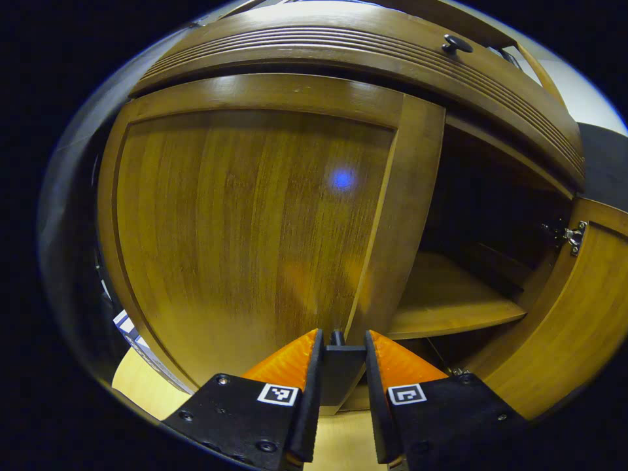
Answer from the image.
**Question:** Could you check which is nearer to the camera, the point at 394,371 or the point at 409,243?
**Answer:** the point at 394,371

**Question:** Could you check which is nearer to the camera, the point at 297,143 or the point at 180,305?
**Answer:** the point at 297,143

**Question:** Could you check which is nearer to the camera, the point at 272,343 or the point at 440,382?
**Answer:** the point at 440,382

**Question:** What's the range from the camera to the point at 180,214?
**Answer:** 0.118 metres

**Question:** Could you tell me how far apart the point at 440,382 and the point at 409,243 really are?
**Answer:** 0.101 metres

**Question:** how far apart the point at 180,305 and the point at 180,214
**Answer:** 0.091 metres

**Question:** I'd like to know the distance between the point at 272,343 and the point at 297,143.
**Answer:** 0.174 metres

